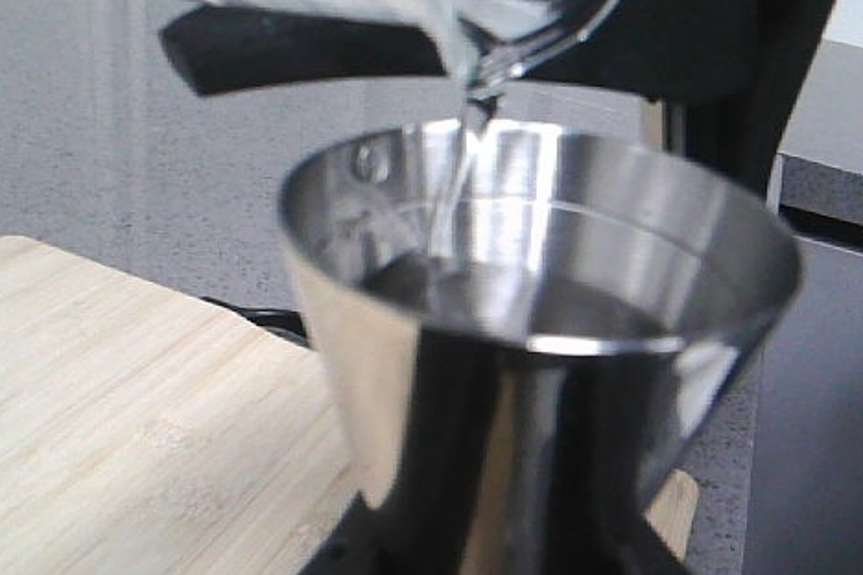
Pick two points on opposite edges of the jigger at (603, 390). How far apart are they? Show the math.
Physical size ≈ 3.5 cm
Endpoints: (354, 462), (751, 348)
Size in the image = √((751 - 354)² + (462 - 348)²) = 413 px
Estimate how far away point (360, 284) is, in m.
0.093
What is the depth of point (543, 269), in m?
0.100
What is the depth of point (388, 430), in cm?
7.1
